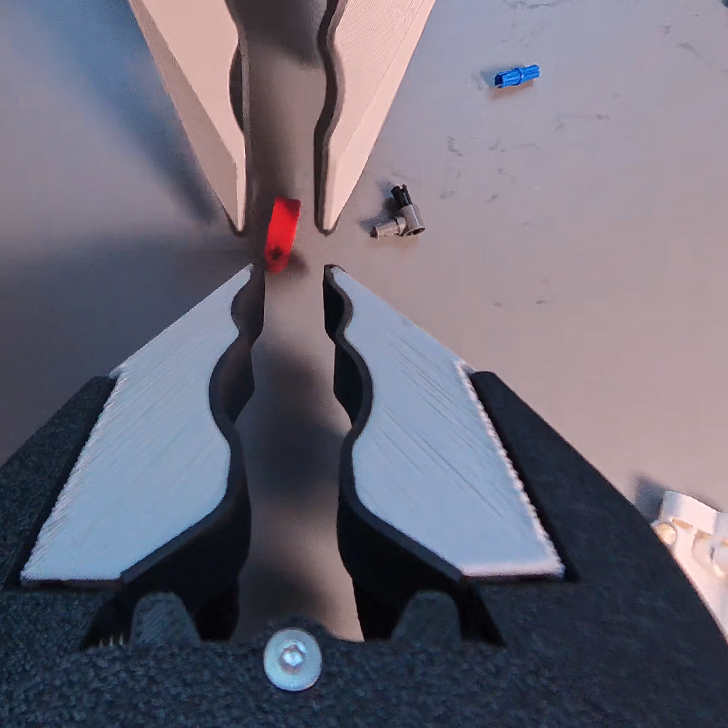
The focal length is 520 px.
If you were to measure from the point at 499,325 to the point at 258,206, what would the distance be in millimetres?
85

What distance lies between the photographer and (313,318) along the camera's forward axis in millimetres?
159

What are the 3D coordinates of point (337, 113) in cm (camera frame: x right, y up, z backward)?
(-0.7, 6.2, -12.5)

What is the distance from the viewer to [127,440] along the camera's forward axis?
7.8 cm

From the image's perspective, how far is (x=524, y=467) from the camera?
83 mm

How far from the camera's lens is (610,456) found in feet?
0.555

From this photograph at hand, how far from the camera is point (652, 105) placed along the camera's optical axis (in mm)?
191

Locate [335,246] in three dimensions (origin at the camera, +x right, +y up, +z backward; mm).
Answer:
(-10, 38, -164)

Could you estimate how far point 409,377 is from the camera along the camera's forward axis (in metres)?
0.098

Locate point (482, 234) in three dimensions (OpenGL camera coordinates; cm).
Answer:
(3.8, 4.3, -17.3)

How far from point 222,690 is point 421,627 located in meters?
0.022

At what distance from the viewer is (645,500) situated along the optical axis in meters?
0.169

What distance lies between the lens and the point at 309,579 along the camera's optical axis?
0.488 ft

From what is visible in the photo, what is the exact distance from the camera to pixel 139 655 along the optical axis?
52 millimetres
